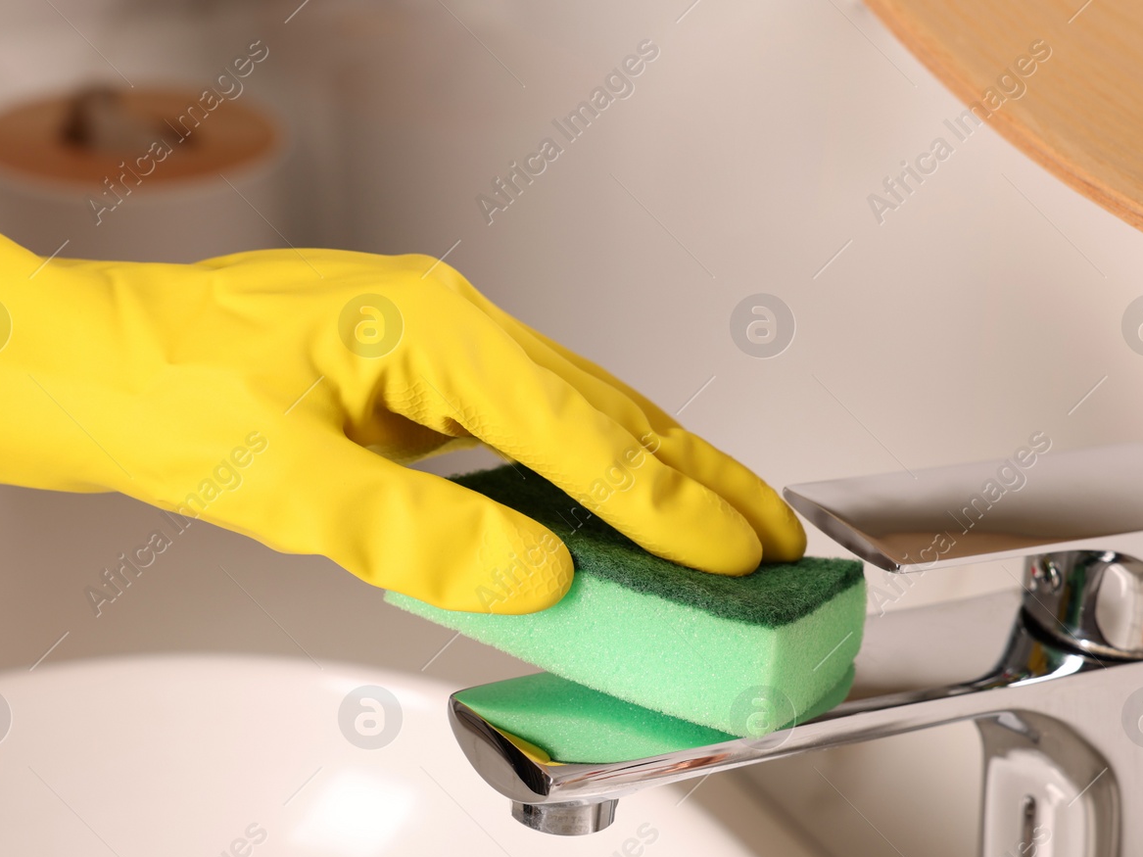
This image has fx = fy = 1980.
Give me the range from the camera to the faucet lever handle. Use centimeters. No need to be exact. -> 35 centimetres
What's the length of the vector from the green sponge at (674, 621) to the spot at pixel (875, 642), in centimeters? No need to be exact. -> 5 centimetres
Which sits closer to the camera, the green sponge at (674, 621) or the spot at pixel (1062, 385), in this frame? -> the green sponge at (674, 621)
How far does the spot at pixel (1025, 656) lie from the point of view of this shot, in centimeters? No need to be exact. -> 37 centimetres
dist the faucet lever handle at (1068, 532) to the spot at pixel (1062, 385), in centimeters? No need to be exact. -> 11 centimetres
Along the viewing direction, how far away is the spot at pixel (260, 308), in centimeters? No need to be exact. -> 38 centimetres
